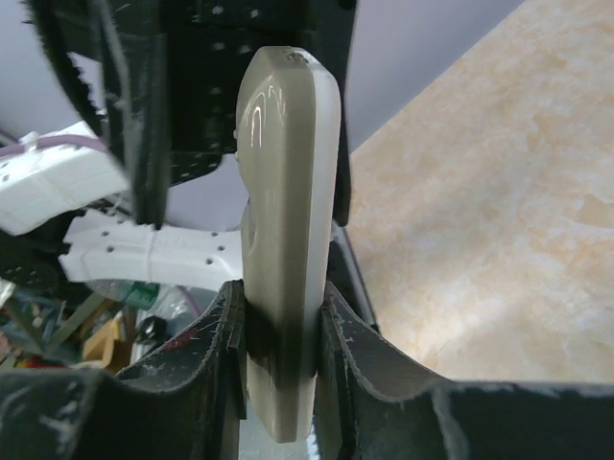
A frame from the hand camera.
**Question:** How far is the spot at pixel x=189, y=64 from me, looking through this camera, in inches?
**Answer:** 6.0 inches

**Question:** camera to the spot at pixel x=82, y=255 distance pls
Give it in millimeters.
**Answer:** 403 millimeters

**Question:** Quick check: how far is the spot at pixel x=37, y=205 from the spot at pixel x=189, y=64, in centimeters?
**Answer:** 27.9 centimeters

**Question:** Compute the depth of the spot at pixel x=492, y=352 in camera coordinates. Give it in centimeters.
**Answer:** 38.2 centimeters

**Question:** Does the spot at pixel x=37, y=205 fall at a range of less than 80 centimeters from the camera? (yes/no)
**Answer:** yes

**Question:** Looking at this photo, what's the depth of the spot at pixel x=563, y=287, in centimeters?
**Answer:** 36.5 centimeters

